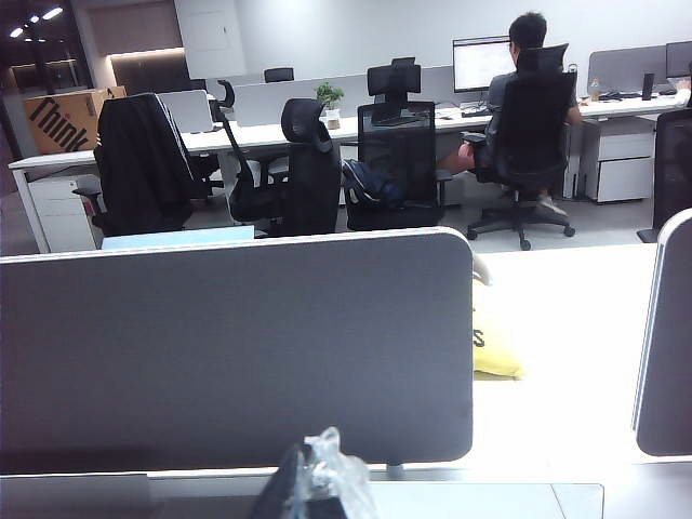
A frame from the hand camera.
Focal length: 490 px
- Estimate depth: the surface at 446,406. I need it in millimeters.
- 618mm.
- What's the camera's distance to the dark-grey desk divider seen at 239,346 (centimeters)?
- 59.8cm.
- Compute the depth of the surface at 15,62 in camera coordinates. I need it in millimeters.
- 5070mm.
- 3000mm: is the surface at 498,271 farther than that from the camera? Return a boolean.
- False
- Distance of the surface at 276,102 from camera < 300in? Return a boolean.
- True
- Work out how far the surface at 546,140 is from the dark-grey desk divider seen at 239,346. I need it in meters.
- 3.084m.
